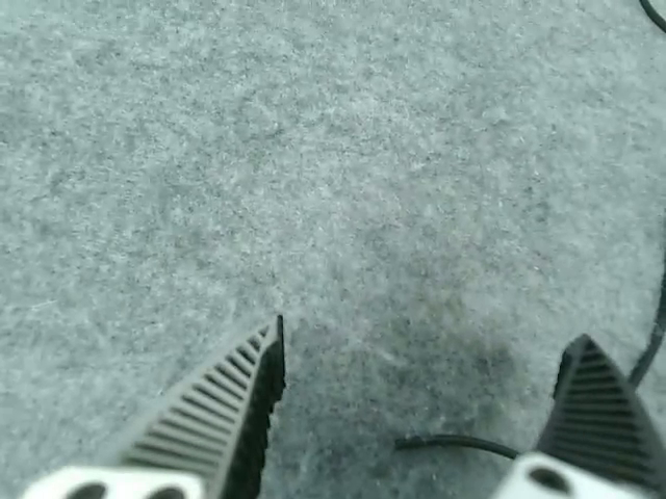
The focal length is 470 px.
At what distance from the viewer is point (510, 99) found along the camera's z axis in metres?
0.229

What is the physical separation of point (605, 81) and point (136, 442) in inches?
10.99

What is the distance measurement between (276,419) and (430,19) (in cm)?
20.2

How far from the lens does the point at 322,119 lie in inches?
7.79

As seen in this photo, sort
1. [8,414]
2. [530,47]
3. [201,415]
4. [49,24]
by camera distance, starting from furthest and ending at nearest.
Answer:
[530,47]
[49,24]
[8,414]
[201,415]

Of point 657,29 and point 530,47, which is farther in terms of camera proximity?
point 657,29

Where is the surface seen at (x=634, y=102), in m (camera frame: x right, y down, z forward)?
(0.163, -0.080, 0.253)

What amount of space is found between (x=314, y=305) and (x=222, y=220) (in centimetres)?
4.6

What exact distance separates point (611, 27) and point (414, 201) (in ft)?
0.610

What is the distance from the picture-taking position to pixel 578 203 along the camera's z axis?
8.52 inches

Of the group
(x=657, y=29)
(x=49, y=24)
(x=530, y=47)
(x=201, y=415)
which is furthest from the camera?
(x=657, y=29)

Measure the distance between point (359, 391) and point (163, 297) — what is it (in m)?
0.073

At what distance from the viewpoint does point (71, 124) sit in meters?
0.171

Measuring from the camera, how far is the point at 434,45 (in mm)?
230

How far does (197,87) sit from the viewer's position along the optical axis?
0.189 m

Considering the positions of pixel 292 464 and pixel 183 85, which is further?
pixel 183 85

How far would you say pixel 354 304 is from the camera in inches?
6.77

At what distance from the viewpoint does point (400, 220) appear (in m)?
0.189

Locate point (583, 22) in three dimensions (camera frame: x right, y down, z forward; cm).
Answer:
(14.4, -13.0, 26.7)

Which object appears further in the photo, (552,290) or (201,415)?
(552,290)

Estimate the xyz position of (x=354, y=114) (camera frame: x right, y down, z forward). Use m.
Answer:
(0.010, -0.059, 0.203)

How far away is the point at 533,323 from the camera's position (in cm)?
18.7

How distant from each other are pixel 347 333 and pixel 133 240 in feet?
0.265
